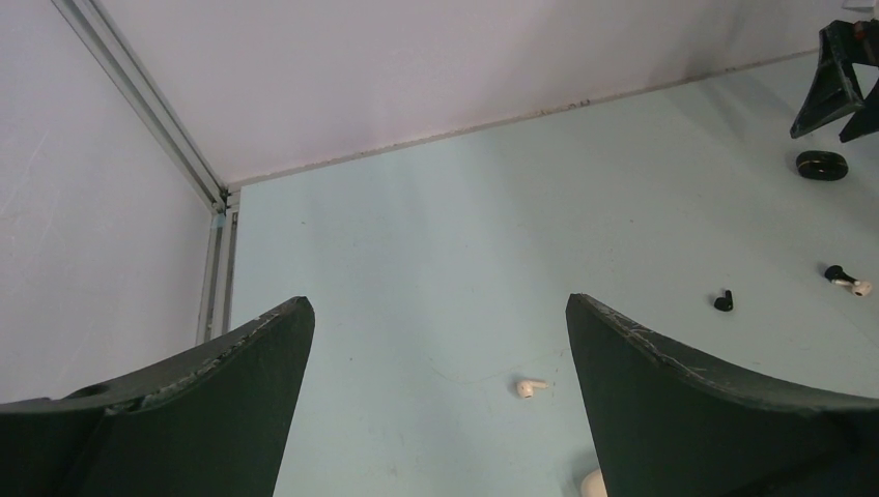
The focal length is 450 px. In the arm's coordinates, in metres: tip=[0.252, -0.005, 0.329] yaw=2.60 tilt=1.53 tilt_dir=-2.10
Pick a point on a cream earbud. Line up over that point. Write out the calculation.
Cream earbud: pixel (526, 385)
Going straight down, the gripper lands at: (484, 488)
Offset right in the picture ≈ 0.047 m
Offset up in the picture ≈ 0.091 m
Picture right, in the arm's axes = (cos(yaw), sin(yaw)) = (cos(2.60), sin(2.60)) = (-0.857, 0.516)
Picture up, in the arm's axes = (-sin(yaw), cos(yaw)) = (-0.516, -0.857)
Move = offset right · picture right + offset up · picture up = 0.047 · (-0.857, 0.516) + 0.091 · (-0.516, -0.857) = (-0.087, -0.054) m
Target = tip + move = (0.252, -0.005) + (-0.087, -0.054) = (0.165, -0.059) m
Distance to move = √((-0.087)² + (-0.054)²) = 0.102 m
Lined up before the move (within 0.02 m)? 0.102 ≥ 0.02, so no
